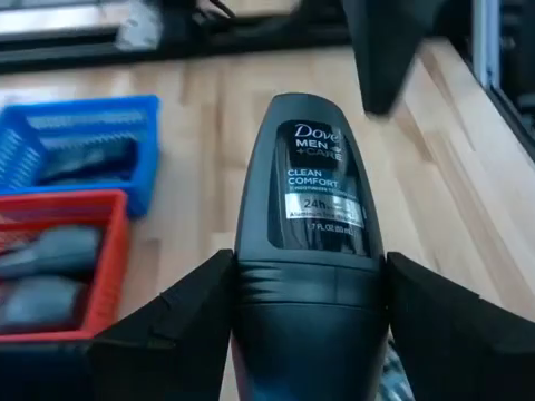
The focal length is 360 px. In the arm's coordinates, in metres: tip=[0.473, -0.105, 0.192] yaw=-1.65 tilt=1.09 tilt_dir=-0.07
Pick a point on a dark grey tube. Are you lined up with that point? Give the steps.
Dark grey tube: at (313, 212)
Where the gripper would land if lowered straight down: (308, 267)
Gap right in the image ≈ 0.001 m
Gap up in the image ≈ 0.006 m
Image right, in the arm's axes = (cos(yaw), sin(yaw)) = (cos(-1.65), sin(-1.65)) = (-0.079, -0.997)
Image up, in the arm's axes = (-sin(yaw), cos(yaw)) = (0.997, -0.079)
Move = gap right · image right + gap up · image up = 0.001 · (-0.079, -0.997) + 0.006 · (0.997, -0.079) = (0.006, -0.001) m
New position = tip + move = (0.473, -0.105) + (0.006, -0.001) = (0.479, -0.106) m
Distance to move = √(0.006² + (-0.001)²) = 0.006 m
Lined up (within 0.02 m)? 0.006 < 0.02, so yes
